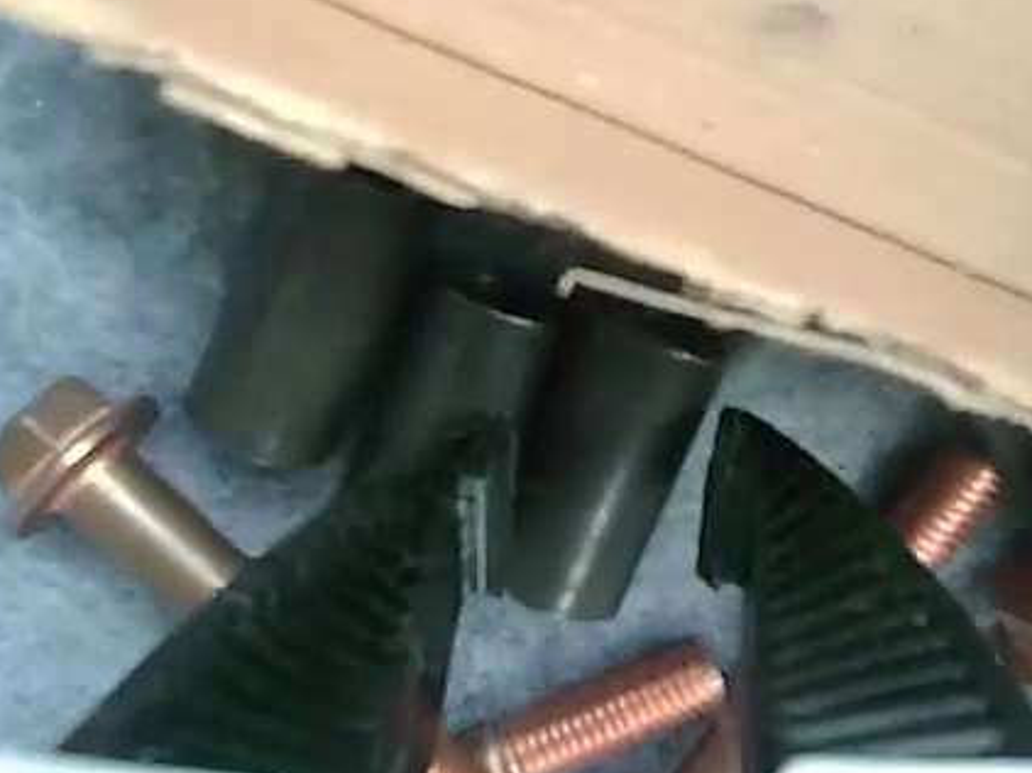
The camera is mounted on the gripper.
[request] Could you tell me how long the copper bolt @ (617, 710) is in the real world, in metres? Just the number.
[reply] 0.031
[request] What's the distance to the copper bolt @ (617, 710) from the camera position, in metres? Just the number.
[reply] 0.135
